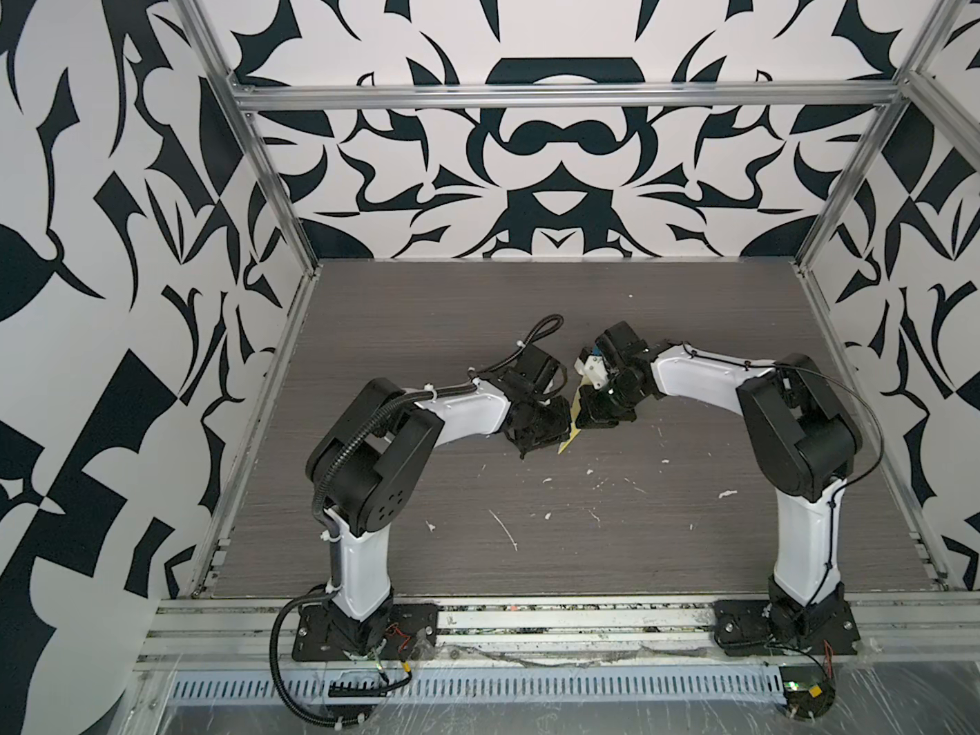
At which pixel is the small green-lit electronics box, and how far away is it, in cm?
(806, 687), 72.4 cm
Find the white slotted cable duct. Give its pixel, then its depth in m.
(250, 684), 0.716 m
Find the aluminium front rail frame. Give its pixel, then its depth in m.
(184, 633), 0.767 m
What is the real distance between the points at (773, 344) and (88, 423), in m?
1.177
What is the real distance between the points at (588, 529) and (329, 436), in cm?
49.6
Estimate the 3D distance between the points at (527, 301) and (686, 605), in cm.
72.3
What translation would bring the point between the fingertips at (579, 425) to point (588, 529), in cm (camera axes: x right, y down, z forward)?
0.5, 14.6, -11.6
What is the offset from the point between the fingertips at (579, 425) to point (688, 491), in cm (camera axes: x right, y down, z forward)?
17.8, 9.6, -7.9
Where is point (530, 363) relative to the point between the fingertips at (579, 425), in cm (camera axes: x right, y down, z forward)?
-8.9, -13.2, -17.9
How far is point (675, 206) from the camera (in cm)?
119.1
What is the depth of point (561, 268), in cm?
125.7
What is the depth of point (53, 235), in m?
0.611
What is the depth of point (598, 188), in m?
1.145
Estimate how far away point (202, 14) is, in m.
0.853
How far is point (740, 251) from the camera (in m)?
1.284
